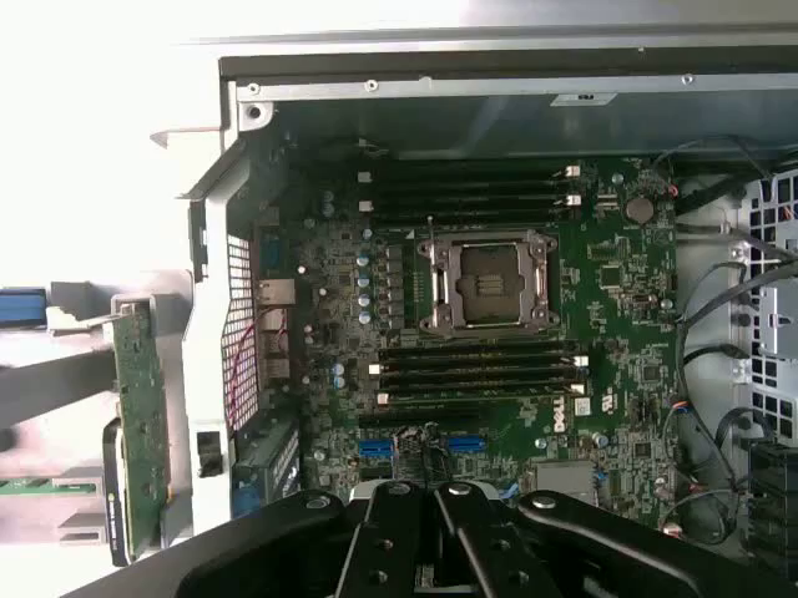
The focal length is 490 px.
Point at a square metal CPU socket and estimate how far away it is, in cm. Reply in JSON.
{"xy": [489, 274], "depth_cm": 35.9}
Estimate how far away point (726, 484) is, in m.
0.357
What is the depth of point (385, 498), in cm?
10.4
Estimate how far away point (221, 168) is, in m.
0.216
